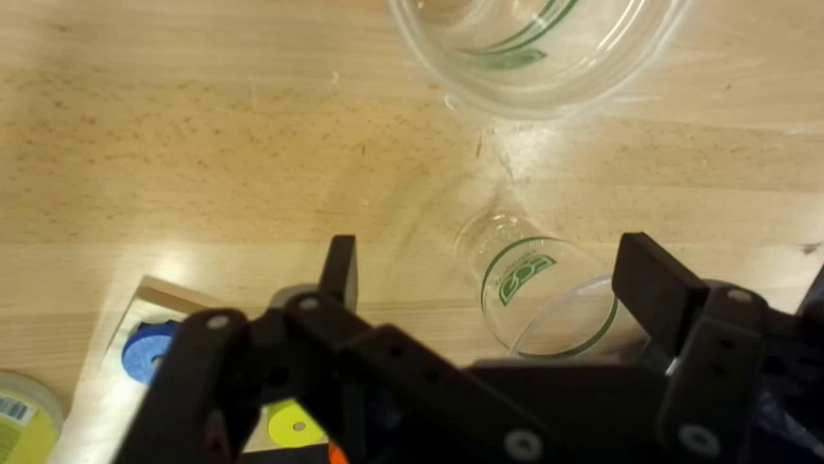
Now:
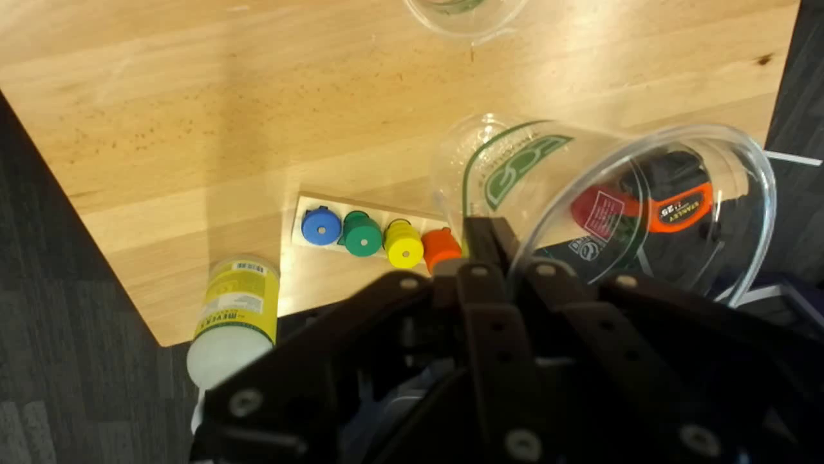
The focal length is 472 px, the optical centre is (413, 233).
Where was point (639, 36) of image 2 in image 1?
[694, 184]
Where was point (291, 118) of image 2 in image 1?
[154, 166]
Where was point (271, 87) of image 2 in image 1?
[126, 105]
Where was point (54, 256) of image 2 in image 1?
out of view
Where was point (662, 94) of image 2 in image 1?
[695, 263]
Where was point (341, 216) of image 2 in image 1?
hidden
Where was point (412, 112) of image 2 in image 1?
[367, 207]
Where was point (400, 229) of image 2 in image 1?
hidden
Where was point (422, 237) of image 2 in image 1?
hidden
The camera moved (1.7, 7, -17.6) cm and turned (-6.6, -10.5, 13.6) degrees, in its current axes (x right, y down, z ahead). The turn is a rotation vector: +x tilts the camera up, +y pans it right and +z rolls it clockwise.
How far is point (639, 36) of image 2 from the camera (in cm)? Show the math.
Same point in image 1: (694, 184)
Lens distortion: small
Corrected for the turn = (694, 184) rotated by (6.6, 10.5, -13.6) degrees = (806, 29)
Disparity in x = 806 − 639 = 167 px
Pixels from centre = 806 − 413 = 393 px
Depth = (focal length × move right − pixels from centre × move ahead) ÷ disparity = (472 × 1.7 − 393 × (-17.6)) ÷ 167 = (802.4 − (-6916.8)) ÷ 167 = 7719.2 ÷ 167 = 46.2 cm
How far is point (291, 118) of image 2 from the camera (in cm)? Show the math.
Same point in image 1: (154, 166)
Lens distortion: small
Corrected for the turn = (154, 166) rotated by (6.6, 10.5, -13.6) degrees = (240, 167)
Disparity in x = 240 − 291 = -51 px
Pixels from centre = 240 − 413 = -173 px
Depth = (focal length × move right − pixels from centre × move ahead) ÷ disparity = (472 × 1.7 − (-173) × (-17.6)) ÷ (-51) = (802.4 − 3044.8) ÷ (-51) = -2242.4 ÷ (-51) = 44.0 cm
